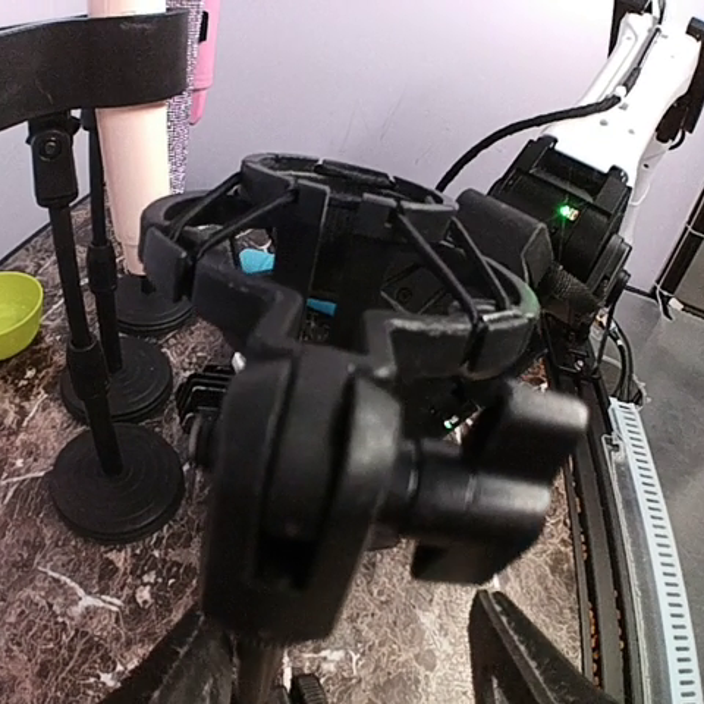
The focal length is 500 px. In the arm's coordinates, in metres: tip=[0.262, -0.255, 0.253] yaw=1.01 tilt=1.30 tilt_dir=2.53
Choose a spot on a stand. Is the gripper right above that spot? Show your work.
Stand: pixel (138, 365)
Going straight down, the gripper lands: below the image
Offset right in the image ≈ -0.156 m
Offset up in the image ≈ 0.299 m
Image right, in the arm's axes = (cos(yaw), sin(yaw)) = (cos(1.01), sin(1.01)) = (0.532, 0.847)
Image up, in the arm's axes = (-sin(yaw), cos(yaw)) = (-0.847, 0.532)
Move = offset right * image right + offset up * image up = -0.156 * (0.532, 0.847) + 0.299 * (-0.847, 0.532) = (-0.336, 0.027) m
Target = tip + move = (0.262, -0.255) + (-0.336, 0.027) = (-0.074, -0.228) m
Length of the move = sqrt((-0.336)^2 + 0.027^2) = 0.337 m
Lined up (within 0.02 m)? 0.337 >= 0.02, so no
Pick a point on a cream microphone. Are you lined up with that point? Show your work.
Cream microphone: pixel (135, 150)
Going straight down, the gripper lands: below the image
Offset right in the image ≈ -0.100 m
Offset up in the image ≈ 0.178 m
Image right, in the arm's axes = (cos(yaw), sin(yaw)) = (cos(1.01), sin(1.01)) = (0.532, 0.847)
Image up, in the arm's axes = (-sin(yaw), cos(yaw)) = (-0.847, 0.532)
Move = offset right * image right + offset up * image up = -0.100 * (0.532, 0.847) + 0.178 * (-0.847, 0.532) = (-0.204, 0.010) m
Target = tip + move = (0.262, -0.255) + (-0.204, 0.010) = (0.058, -0.245) m
Length of the move = sqrt((-0.204)^2 + 0.010^2) = 0.204 m
Lined up (within 0.02 m)? 0.204 >= 0.02, so no
